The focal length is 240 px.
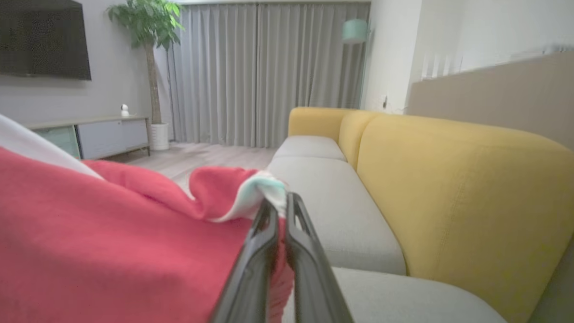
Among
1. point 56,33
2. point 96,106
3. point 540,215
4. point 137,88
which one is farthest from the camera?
point 137,88

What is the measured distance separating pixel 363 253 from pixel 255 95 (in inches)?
137.47

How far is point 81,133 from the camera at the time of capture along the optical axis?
2011 millimetres

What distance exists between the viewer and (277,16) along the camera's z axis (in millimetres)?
3544

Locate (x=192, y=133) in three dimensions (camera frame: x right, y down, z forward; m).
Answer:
(-1.616, -0.466, 4.046)

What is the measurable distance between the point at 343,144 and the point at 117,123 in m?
2.302

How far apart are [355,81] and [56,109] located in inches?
140.41

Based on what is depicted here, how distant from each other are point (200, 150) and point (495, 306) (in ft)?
11.478

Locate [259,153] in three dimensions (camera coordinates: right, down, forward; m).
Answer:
(-0.400, -0.108, 3.426)

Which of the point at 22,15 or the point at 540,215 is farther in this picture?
the point at 22,15

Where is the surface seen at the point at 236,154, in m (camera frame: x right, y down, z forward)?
(-0.713, -0.100, 3.356)

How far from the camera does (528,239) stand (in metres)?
0.512

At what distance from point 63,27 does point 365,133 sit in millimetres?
2768

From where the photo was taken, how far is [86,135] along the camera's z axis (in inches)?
80.97

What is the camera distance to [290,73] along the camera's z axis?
145.14 inches

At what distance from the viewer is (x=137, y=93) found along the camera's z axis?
124.58 inches

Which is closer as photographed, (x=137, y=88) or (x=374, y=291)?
(x=374, y=291)

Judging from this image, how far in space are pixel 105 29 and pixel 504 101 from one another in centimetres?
352.1

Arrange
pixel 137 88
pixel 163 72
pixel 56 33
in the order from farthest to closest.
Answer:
pixel 163 72
pixel 137 88
pixel 56 33

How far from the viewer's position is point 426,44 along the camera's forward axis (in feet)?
5.444

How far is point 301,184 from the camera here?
1.063m

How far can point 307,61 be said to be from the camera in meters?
3.630

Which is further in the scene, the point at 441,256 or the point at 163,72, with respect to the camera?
the point at 163,72
